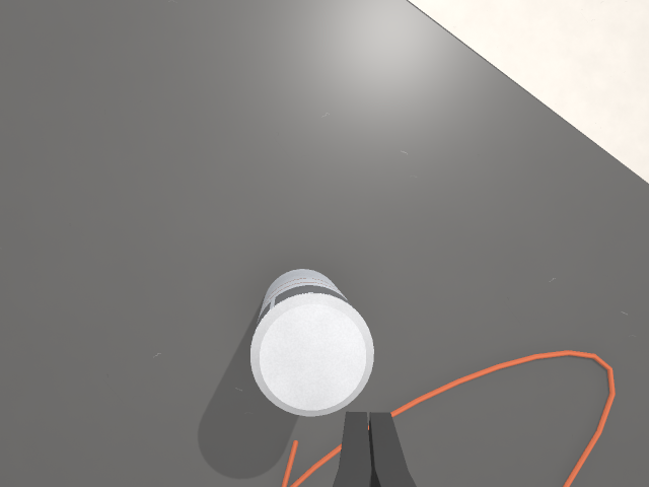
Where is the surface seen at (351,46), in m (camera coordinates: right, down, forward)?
(0.018, -0.134, 0.341)

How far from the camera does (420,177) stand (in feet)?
1.142

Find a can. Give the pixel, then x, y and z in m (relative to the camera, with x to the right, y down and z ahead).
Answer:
(310, 346), at (-0.006, 0.043, 0.211)

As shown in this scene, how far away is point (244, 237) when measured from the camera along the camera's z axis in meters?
0.340

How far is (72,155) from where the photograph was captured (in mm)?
330

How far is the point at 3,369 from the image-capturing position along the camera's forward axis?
330mm

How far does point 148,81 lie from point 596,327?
0.355 metres

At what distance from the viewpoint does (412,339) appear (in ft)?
1.152

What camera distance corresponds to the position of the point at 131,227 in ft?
1.095

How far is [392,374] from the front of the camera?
1.151 feet

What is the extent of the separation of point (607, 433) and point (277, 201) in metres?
0.291

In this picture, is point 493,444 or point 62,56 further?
point 493,444

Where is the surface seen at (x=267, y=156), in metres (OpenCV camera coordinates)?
(-0.039, -0.058, 0.339)

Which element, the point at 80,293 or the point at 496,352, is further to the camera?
the point at 496,352

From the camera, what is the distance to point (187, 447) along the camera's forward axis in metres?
0.341

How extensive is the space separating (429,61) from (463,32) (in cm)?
93.3

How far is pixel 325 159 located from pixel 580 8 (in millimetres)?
1152
